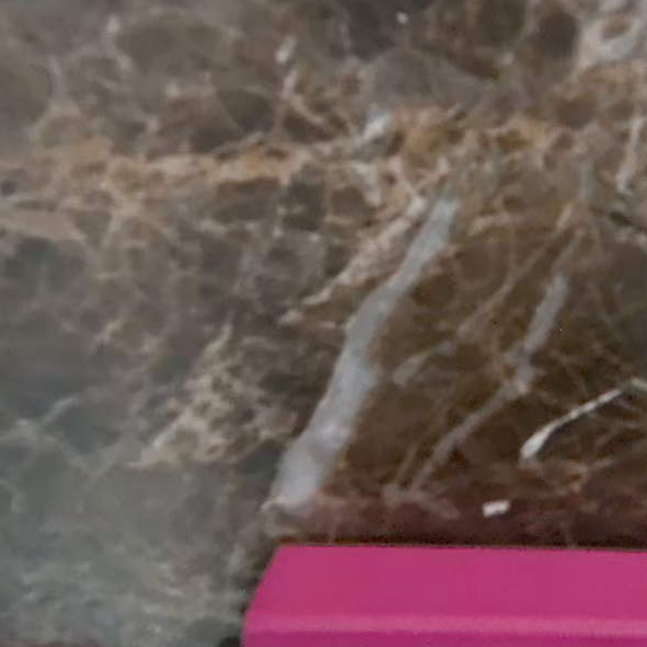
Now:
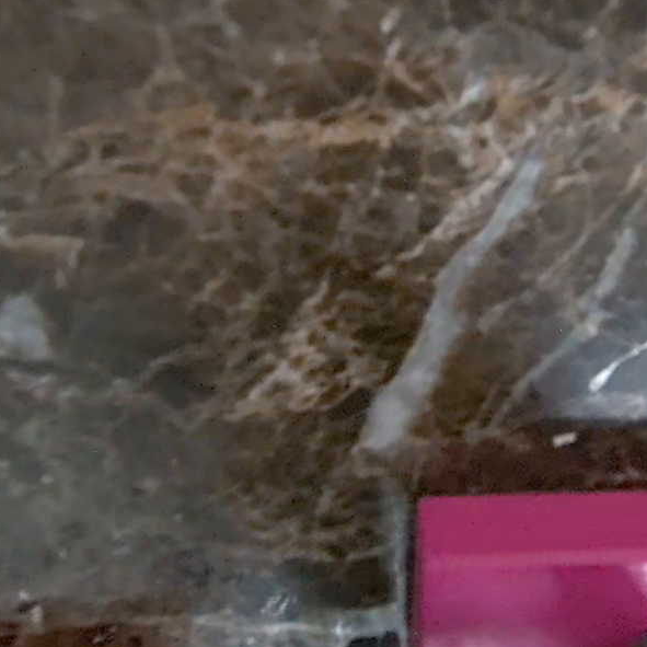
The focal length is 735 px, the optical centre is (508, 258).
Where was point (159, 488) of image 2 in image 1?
[66, 535]
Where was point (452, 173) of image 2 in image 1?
[359, 212]
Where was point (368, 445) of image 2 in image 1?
[279, 502]
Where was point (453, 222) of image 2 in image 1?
[362, 265]
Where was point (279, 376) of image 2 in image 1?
[184, 423]
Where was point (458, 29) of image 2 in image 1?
[358, 57]
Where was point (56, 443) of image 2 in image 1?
out of view
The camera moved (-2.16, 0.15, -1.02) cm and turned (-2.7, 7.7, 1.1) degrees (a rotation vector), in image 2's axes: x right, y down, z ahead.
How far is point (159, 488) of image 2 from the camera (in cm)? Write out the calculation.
In image 1: (66, 535)
Lens distortion: small, but non-square pixels can throw off triangulation
Depth: about 9.6 cm
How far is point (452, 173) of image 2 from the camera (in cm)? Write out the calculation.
In image 1: (359, 212)
Lens distortion: small
With the camera's turn undone = (359, 212) rotated by (2.7, -7.7, -1.1) degrees = (251, 179)
Disparity in x = 251 - 452 = -201 px
Pixels from centre = 251 - 508 = -257 px
Depth = (focal length * move right - pixels from centre * move ahead) / disparity = (735 * (-2.16) - (-257) * (-1.02)) / (-201) = (-1587.6 - 262.14) / (-201) = -1849.74 / (-201) = 9.2 cm
